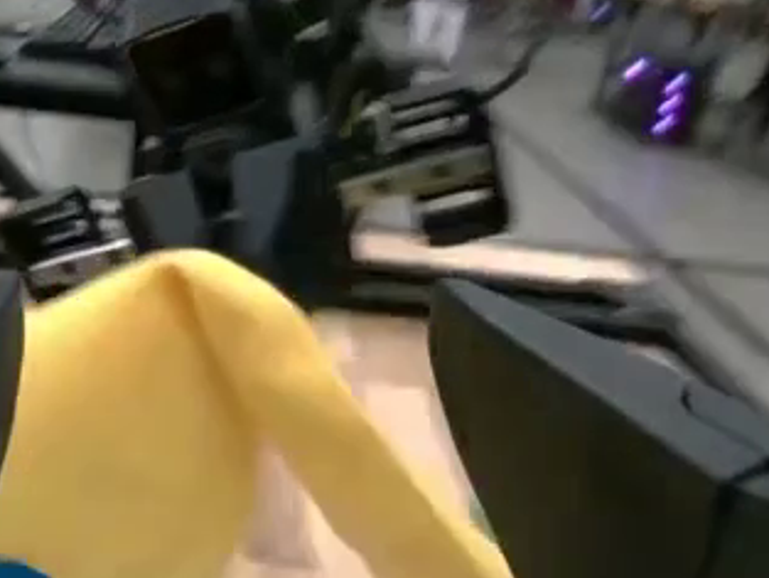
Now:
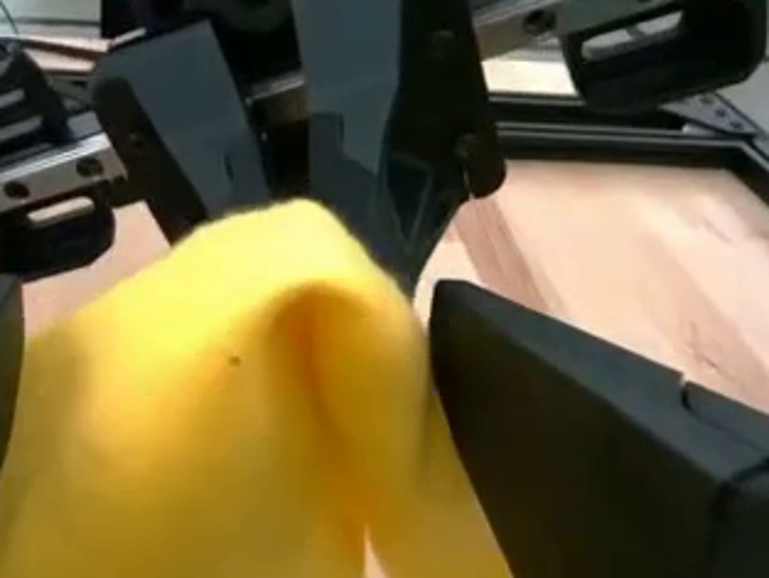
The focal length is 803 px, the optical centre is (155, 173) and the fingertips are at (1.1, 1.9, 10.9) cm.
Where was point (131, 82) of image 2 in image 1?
[141, 200]
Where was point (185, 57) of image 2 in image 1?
[171, 187]
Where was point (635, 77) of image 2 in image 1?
[462, 227]
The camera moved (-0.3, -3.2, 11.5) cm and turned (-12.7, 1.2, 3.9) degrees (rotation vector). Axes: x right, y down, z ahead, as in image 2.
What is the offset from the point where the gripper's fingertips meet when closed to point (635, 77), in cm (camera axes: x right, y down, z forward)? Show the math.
In image 1: (462, 227)
Lens distortion: small
With the camera's turn undone = (462, 227) rotated by (12.7, -1.2, -3.9) degrees = (443, 28)
Shift in x = 443 - 635 = -192 px
Pixels from centre = 443 - 155 = 288 px
Depth = (focal length * move right - pixels from centre * move ahead) / shift = (803 * (-0.3) - 288 * 11.5) / (-192) = (-240.9 - 3312) / (-192) = -3552.9 / (-192) = 18.5 cm
Right of the camera = (x - centre x) * depth / focal length = (635 - 155) * 18.5 / 803 = 11.1 cm
Down from the camera = (y - centre y) * depth / focal length = (77 - 173) * 18.5 / 803 = -2.2 cm
Offset = (right, down, depth) - fingertips = (11.1, -2.2, 18.5) - (1.1, 1.9, 10.9) = (10.0, -4.1, 7.6) cm
Would the fingertips close on that exact spot? no
